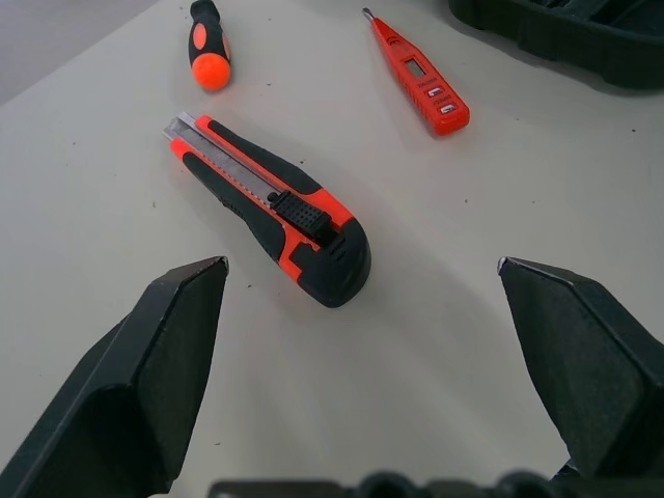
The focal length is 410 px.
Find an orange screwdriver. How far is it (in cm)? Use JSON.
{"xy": [443, 109], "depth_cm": 19.3}
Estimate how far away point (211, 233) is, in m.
0.19
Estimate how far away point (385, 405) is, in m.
0.14
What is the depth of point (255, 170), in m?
0.19
